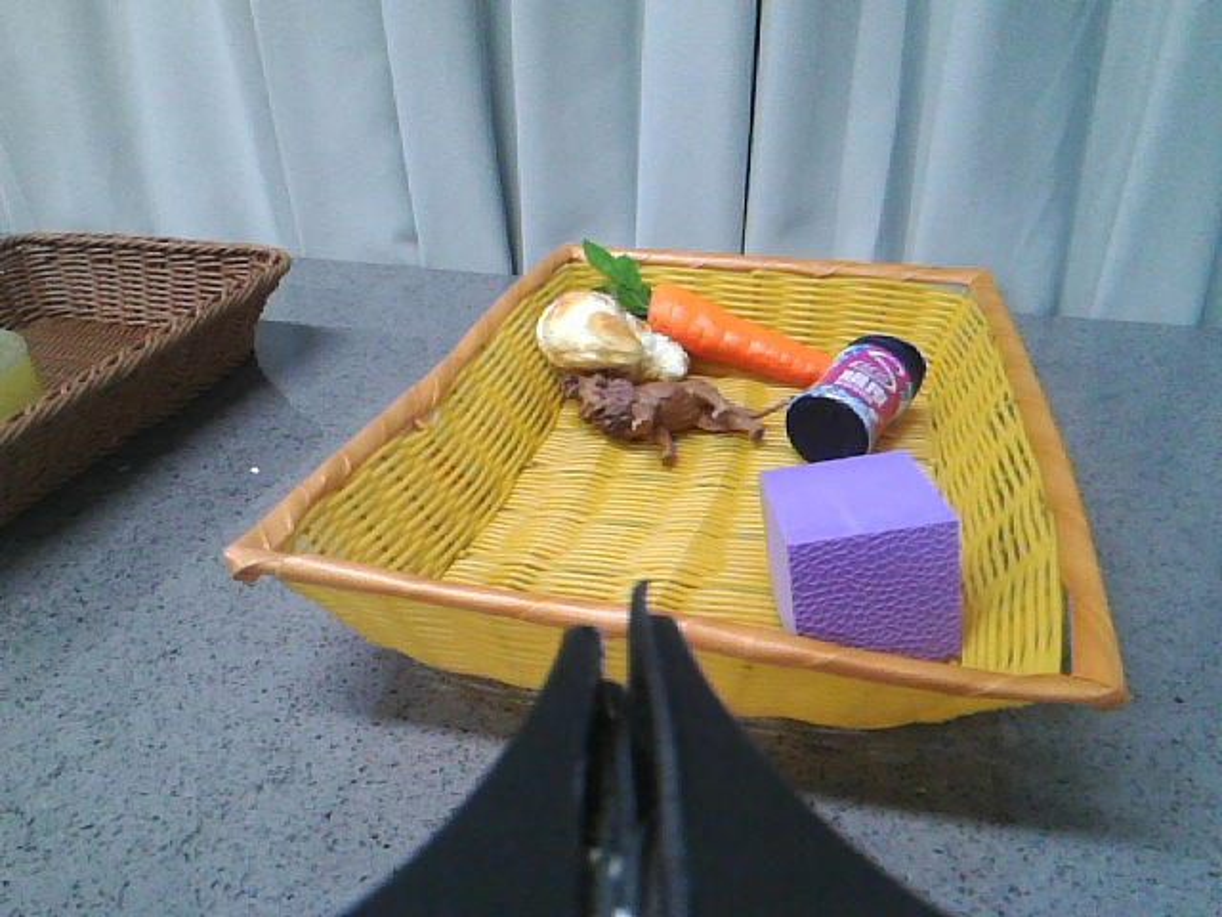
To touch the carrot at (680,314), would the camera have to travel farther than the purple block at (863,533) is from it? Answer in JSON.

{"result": "yes"}

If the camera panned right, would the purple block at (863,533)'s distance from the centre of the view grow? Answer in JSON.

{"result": "no"}

